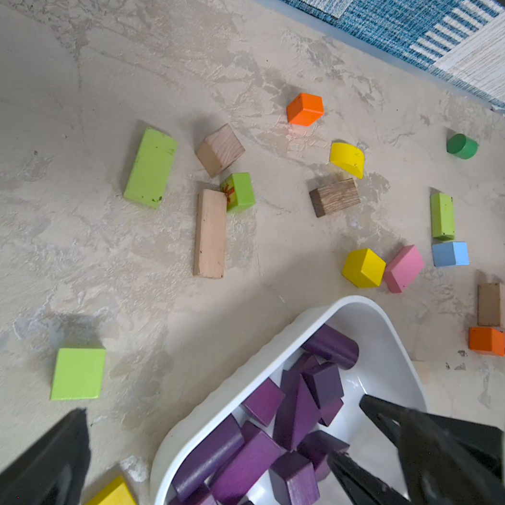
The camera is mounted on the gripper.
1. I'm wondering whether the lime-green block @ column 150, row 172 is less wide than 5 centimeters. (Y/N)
Y
